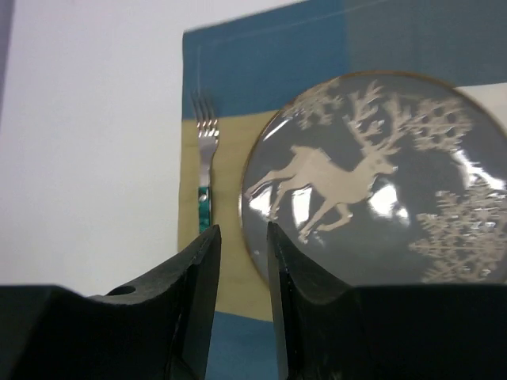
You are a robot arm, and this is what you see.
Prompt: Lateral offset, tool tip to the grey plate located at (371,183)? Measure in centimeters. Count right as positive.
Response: +10.2

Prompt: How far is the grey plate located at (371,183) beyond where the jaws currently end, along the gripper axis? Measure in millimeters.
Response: 90

